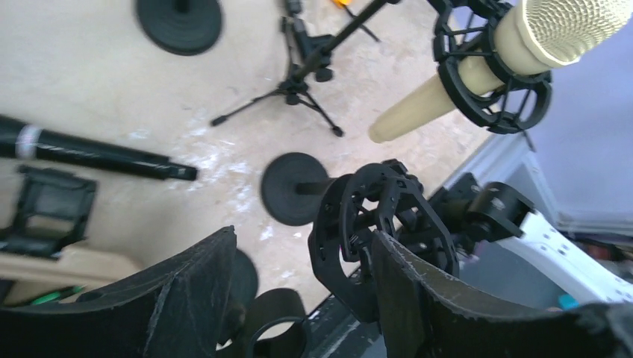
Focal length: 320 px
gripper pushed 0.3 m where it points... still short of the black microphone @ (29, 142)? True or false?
false

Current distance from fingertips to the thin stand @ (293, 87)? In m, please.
0.314 m

